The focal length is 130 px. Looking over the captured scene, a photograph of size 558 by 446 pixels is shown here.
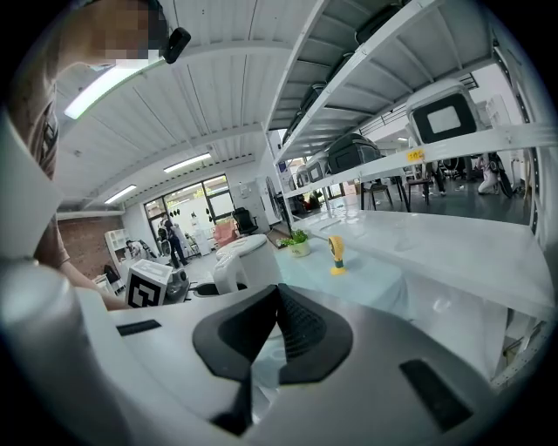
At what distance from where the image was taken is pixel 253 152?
4.289m

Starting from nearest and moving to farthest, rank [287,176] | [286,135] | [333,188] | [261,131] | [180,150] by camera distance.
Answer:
[286,135], [180,150], [261,131], [287,176], [333,188]

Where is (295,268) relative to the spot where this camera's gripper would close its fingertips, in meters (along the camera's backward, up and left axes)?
(-0.510, -0.181, -0.088)

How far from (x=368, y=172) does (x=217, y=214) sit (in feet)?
14.805

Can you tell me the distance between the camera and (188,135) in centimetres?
217.5

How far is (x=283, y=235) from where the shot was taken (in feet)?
10.799

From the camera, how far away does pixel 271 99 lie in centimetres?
191.1

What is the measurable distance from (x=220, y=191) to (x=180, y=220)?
5.698 ft

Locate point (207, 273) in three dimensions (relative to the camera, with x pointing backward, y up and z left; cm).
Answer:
(-262.5, -117.5, 159.5)

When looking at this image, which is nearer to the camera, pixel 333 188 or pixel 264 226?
pixel 264 226

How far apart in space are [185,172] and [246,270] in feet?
16.337

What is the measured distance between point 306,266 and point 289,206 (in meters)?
1.075

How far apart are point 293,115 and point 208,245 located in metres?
4.379

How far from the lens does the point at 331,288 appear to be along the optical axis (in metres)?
0.408

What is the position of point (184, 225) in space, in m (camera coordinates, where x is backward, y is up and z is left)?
(-4.000, -0.156, 3.255)

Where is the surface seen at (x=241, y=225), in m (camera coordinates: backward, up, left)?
(-4.045, -0.141, 1.145)

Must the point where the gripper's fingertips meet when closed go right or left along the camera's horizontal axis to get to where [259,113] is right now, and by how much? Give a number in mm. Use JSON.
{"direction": "left", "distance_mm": 399}

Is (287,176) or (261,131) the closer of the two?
(261,131)

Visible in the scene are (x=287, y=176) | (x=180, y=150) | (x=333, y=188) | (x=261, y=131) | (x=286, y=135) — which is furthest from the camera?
(x=333, y=188)

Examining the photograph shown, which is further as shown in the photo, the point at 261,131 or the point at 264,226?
the point at 264,226

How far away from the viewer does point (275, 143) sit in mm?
4725

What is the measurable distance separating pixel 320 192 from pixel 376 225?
15.566 ft

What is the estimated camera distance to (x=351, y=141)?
0.680 metres

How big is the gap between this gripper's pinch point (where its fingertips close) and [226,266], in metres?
0.145

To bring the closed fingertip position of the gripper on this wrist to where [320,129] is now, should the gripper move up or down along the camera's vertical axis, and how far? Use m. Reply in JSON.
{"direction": "up", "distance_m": 0.789}

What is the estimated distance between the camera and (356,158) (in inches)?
27.72

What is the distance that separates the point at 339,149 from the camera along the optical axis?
0.776 m
